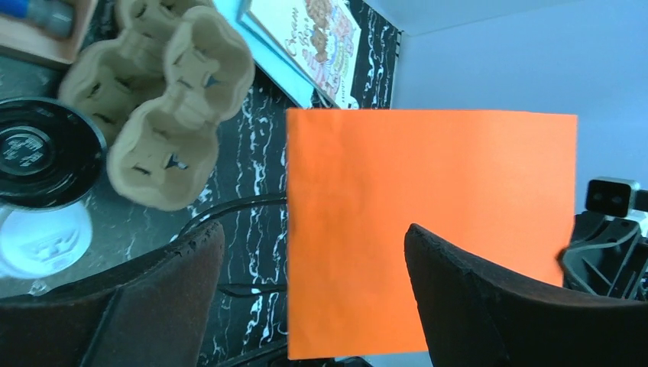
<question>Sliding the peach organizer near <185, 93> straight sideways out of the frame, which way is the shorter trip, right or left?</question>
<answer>left</answer>
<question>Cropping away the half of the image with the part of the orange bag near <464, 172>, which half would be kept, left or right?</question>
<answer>left</answer>
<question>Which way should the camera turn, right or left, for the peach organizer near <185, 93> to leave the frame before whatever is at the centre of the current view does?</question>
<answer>right</answer>
